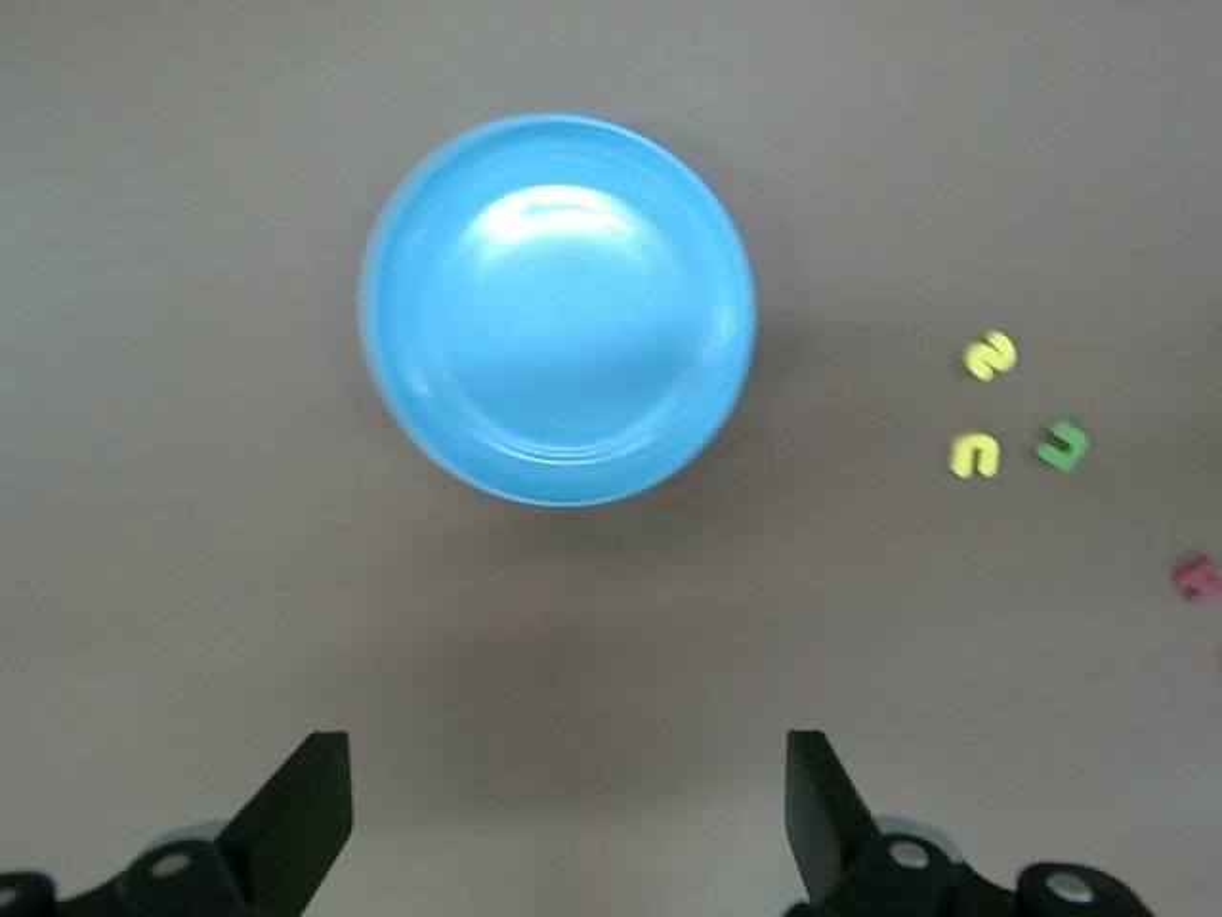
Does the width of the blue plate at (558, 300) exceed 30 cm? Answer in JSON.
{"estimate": false}
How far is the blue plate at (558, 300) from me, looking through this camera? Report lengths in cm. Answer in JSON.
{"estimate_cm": 39.0}
